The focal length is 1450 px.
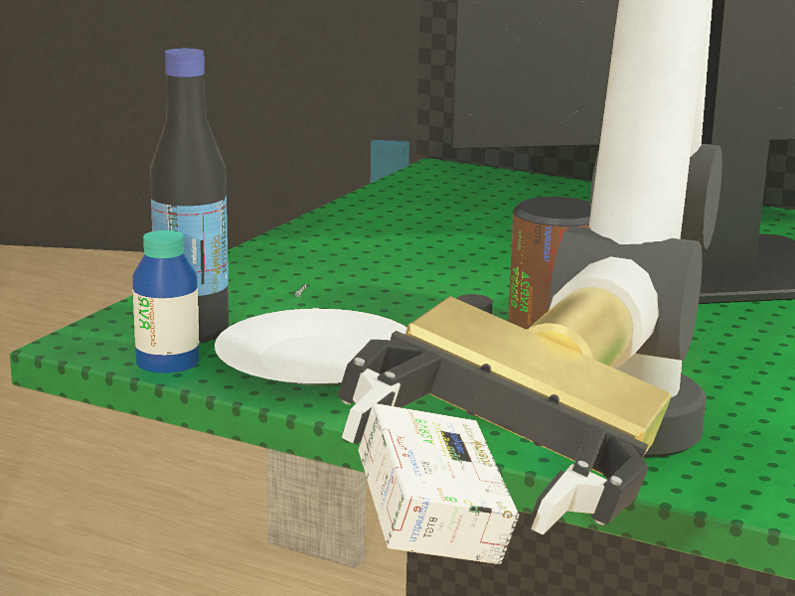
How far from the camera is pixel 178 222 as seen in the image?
1.14m

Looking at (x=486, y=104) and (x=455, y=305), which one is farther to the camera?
(x=486, y=104)

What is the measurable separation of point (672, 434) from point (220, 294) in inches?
15.52

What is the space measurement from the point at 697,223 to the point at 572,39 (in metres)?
0.38

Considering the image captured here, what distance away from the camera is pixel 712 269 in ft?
4.38

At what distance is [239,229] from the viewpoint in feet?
14.23

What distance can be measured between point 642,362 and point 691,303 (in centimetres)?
15.6

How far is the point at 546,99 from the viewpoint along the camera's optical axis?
1.28 meters

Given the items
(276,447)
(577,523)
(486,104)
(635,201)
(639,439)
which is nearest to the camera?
(639,439)

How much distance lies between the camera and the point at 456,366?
0.66 m

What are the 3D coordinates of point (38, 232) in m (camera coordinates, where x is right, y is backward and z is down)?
(-1.093, -4.406, -0.198)

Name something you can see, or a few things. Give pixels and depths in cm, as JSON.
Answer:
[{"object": "bottle", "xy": [193, 187], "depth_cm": 113.1}]

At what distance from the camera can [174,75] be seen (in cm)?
111.7

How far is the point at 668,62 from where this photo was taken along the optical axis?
843 millimetres

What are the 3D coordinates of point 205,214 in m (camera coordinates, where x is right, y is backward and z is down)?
(-0.152, -1.142, -0.066)

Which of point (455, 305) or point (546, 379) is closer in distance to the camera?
point (546, 379)

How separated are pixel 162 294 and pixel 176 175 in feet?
0.33

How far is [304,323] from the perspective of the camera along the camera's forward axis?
46.89 inches
